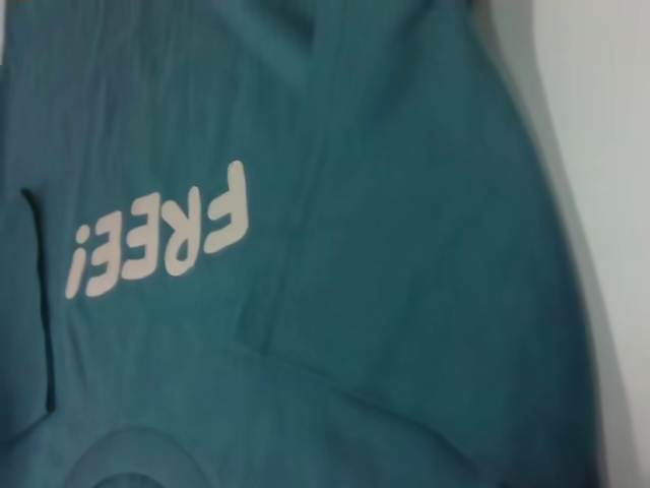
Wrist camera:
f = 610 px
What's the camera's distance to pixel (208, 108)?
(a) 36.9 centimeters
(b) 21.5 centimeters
a

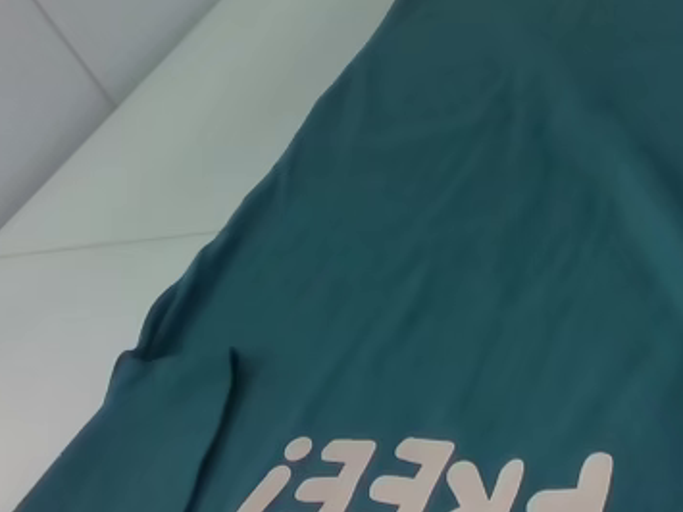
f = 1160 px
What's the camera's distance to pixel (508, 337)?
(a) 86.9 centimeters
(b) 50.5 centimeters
b

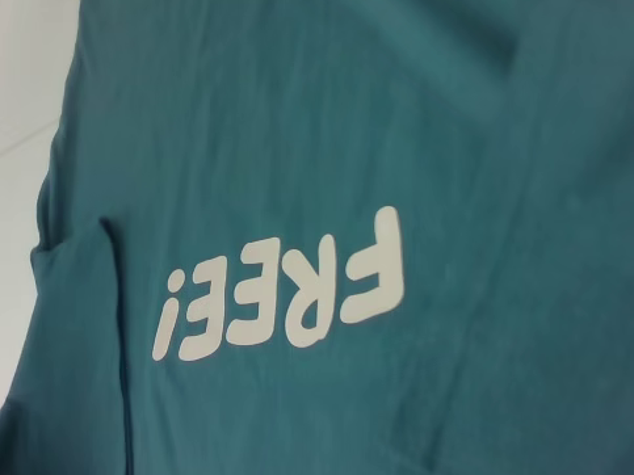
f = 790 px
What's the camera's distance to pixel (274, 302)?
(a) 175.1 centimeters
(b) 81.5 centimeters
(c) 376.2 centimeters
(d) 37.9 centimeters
d

